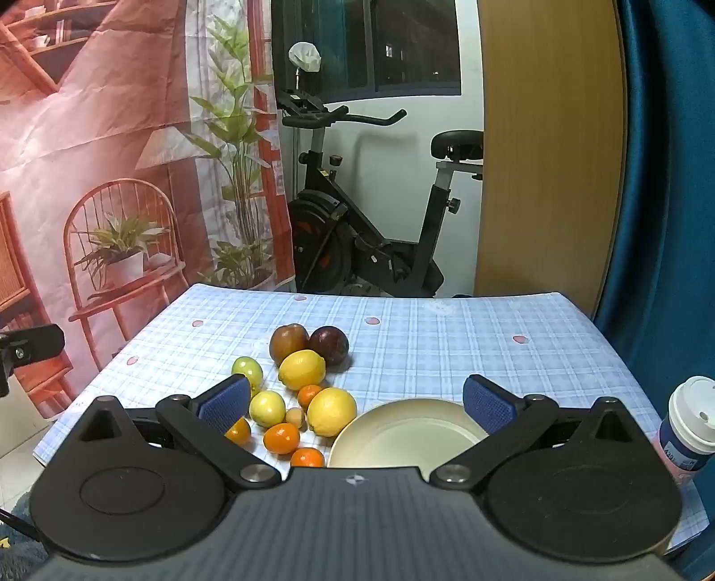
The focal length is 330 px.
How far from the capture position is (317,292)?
5.263 ft

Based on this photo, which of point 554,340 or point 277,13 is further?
point 277,13

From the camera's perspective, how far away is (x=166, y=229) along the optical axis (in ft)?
3.19

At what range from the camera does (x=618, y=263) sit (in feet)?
1.74

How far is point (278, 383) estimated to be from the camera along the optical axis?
47.6cm

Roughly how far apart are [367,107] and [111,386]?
4.694ft

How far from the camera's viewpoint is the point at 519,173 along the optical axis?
0.61 meters

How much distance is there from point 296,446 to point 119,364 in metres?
0.41

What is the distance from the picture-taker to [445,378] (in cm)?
46.5

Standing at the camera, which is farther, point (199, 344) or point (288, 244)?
point (288, 244)

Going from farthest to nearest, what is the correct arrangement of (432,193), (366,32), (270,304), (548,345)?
(366,32), (432,193), (270,304), (548,345)

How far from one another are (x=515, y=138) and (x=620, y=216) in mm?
271

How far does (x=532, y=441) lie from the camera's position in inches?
2.55

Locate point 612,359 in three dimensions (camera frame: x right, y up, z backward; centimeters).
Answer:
(44.4, -10.7, -44.7)

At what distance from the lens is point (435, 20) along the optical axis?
41.63 inches

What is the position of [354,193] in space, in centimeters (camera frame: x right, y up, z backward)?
(-0.2, 51.0, -158.9)

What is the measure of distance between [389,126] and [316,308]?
1045 mm

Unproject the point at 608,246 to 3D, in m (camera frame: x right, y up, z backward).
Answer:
(0.525, 0.107, -0.544)

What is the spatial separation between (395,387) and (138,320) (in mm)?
939

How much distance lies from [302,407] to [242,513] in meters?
0.38

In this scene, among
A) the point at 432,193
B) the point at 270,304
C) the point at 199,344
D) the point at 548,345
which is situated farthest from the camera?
the point at 432,193

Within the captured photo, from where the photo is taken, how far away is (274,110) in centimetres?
115.5

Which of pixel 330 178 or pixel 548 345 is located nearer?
pixel 548 345
